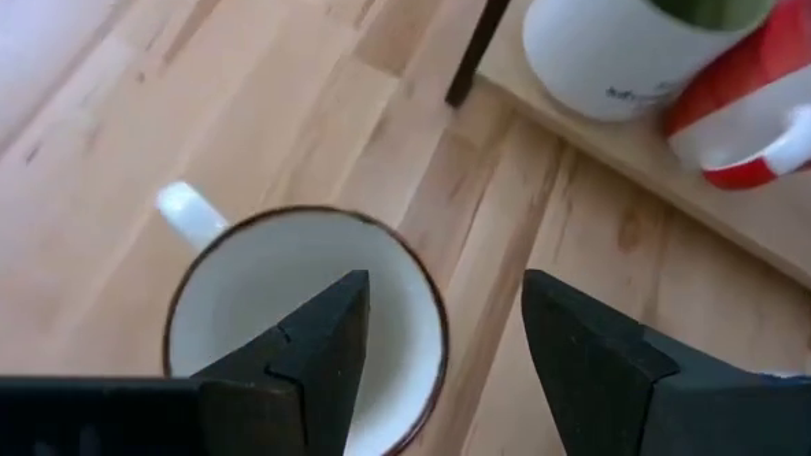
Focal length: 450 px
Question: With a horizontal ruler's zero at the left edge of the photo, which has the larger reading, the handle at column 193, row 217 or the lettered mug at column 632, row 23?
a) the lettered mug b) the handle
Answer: a

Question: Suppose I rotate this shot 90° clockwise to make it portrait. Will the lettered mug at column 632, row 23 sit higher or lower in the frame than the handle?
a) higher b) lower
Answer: b

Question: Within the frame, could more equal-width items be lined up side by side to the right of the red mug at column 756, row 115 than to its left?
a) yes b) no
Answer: b

